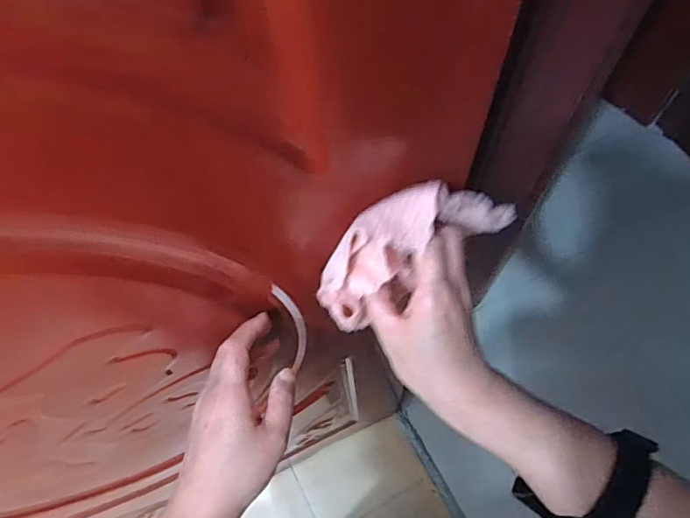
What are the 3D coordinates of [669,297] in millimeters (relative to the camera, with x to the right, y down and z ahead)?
(1140, 137, 1801)

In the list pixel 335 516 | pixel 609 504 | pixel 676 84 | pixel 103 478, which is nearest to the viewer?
pixel 609 504

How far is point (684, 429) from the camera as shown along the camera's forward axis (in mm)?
1664

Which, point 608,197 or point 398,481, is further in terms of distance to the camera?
point 608,197

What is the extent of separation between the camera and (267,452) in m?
0.34

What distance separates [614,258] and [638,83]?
64.9cm

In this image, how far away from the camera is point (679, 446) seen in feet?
5.48

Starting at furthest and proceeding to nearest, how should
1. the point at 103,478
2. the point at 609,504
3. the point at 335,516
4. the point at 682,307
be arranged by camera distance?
the point at 682,307
the point at 335,516
the point at 103,478
the point at 609,504

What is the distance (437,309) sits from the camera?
325 millimetres

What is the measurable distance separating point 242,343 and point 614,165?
1.76 m

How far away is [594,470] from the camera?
0.32 metres

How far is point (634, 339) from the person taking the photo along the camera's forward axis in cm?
186.4

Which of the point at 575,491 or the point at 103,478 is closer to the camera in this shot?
the point at 575,491

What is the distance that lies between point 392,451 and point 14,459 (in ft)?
3.44

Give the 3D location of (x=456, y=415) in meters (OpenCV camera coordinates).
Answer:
(0.073, 0.103, 0.336)

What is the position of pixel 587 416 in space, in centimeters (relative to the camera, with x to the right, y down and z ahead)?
(88.9, 58.0, 188.2)

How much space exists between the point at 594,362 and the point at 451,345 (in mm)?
1794

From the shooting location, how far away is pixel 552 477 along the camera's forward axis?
32.3 centimetres

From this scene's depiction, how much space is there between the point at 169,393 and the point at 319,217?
0.776 feet

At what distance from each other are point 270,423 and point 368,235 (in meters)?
0.15

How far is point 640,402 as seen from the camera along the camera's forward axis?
68.98 inches

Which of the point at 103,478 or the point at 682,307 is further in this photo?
the point at 682,307

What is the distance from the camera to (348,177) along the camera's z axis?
12.68 inches
